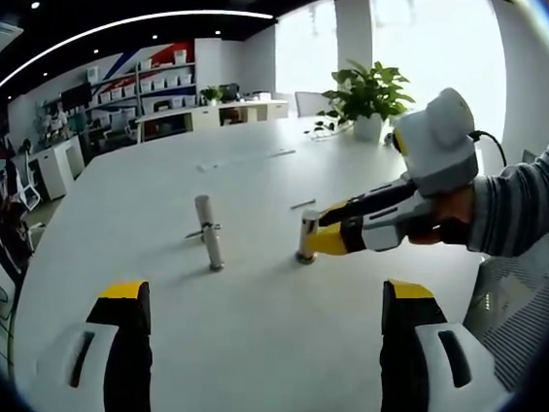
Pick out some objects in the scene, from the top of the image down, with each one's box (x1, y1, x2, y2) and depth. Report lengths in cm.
- white storage bin: [174, 50, 187, 64]; 397.2 cm
- green potted plant: [315, 60, 415, 142]; 69.0 cm
- white storage bin: [180, 74, 192, 86]; 424.4 cm
- white storage bin: [140, 80, 153, 93]; 380.7 cm
- green potted plant: [201, 86, 223, 106]; 298.5 cm
- gray office chair: [294, 91, 331, 117]; 163.9 cm
- white cabinet: [267, 103, 289, 120]; 325.0 cm
- white cabinet: [190, 107, 220, 131]; 271.3 cm

